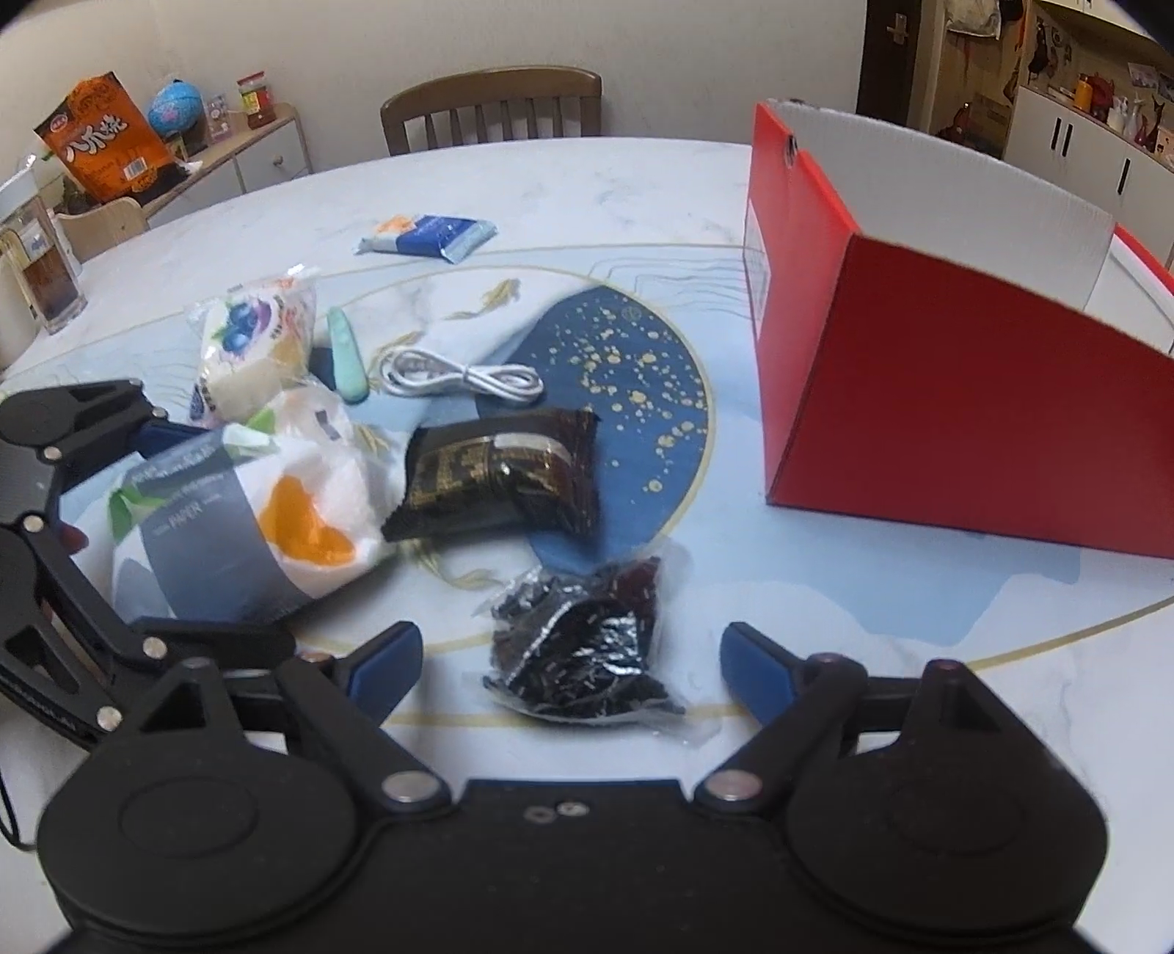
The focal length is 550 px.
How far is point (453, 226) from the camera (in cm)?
33.7
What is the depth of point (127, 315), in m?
0.359
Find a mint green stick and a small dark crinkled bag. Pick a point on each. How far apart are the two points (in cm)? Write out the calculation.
Mint green stick: pixel (348, 352), depth ≈ 25.5 cm
Small dark crinkled bag: pixel (588, 646), depth ≈ 13.9 cm
Offset in the image plane ≈ 16.4 cm
Depth offset = 25.5 − 13.9 = 11.6 cm
Distance = √(offset in the image plane² + depth offset²) = √(16.4² + 11.6²) = 20.1 cm
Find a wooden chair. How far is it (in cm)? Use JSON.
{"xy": [491, 107], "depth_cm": 92.6}
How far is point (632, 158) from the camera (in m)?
0.456
